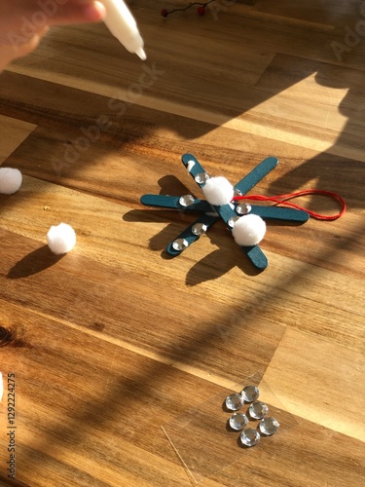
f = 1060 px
How far does the camera sit from the blue painted craft stick @ <206, 206>, in centimeters?
72.0 centimetres.

How much distance separates the camera from the red ribbon, in centimeters?
72.8 centimetres.

Please verify whether the lens is less than 30 centimetres from the white pom pom @ <249, 230>.
No.

dist the white pom pom @ <249, 230> to the blue painted craft stick @ <206, 206>, in centimeters?
4.4 centimetres.

If you stretched a string from the red ribbon @ <296, 195> straight to the popsicle stick @ <228, 208>, how long would it be, in centimeters?
5.0 centimetres.

Guess how far the snowflake ornament is from the lens. I need it in centimeters.
71.4 centimetres.

Distance of the spot at pixel <61, 418> from camera < 36 centimetres?
No.

